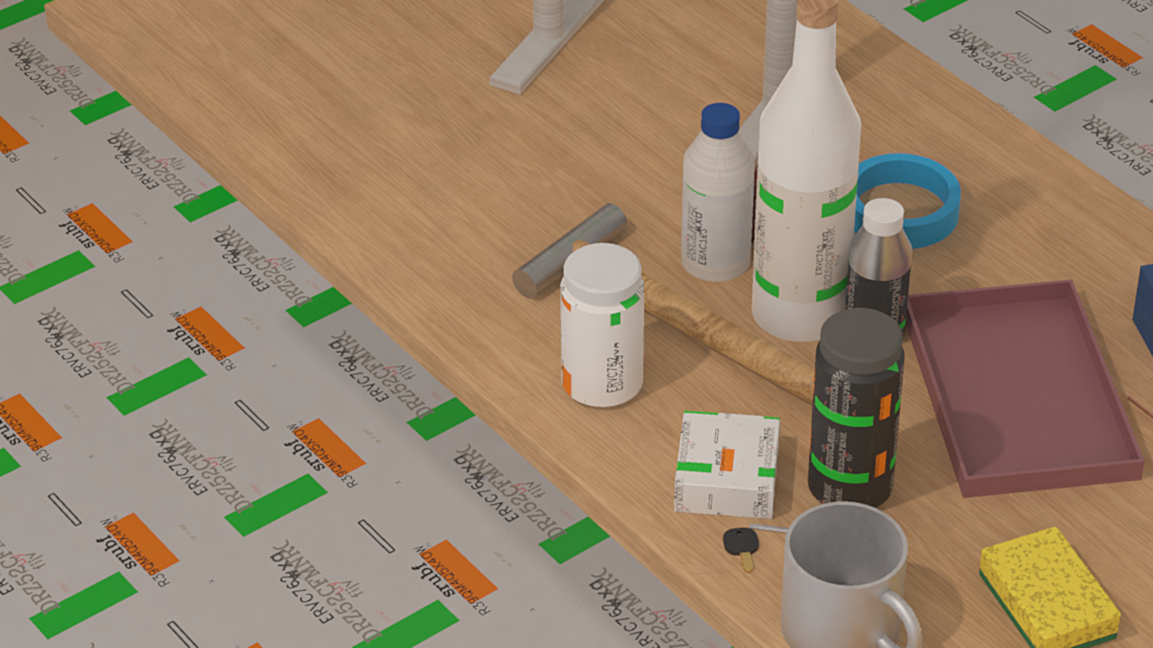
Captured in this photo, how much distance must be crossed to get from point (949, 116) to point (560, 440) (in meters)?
0.517

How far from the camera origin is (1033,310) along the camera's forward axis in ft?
8.069

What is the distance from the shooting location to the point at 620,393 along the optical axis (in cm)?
236.8

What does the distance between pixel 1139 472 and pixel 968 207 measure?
0.335 m

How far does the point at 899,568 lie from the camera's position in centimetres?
213.9

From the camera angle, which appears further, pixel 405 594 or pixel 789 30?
pixel 405 594

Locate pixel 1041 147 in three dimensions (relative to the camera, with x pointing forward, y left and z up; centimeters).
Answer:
(262.0, -39.1, 14.9)

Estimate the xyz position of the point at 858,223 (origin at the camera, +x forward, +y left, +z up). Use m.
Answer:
(2.525, -0.229, 0.081)

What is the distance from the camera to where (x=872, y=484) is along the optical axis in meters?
2.271

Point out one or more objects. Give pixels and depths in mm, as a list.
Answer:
- bottle (880, 262): 2370 mm
- box (727, 464): 2290 mm

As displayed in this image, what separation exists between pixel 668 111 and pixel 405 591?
905 mm

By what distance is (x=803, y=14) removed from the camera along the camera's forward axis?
7.427 ft

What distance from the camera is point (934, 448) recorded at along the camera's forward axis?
2.345m

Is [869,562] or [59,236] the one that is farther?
[59,236]

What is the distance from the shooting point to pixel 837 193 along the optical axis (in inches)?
92.34

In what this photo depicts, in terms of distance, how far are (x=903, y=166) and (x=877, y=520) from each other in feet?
1.560

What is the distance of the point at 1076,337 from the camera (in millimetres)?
2434

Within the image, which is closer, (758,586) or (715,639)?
(758,586)
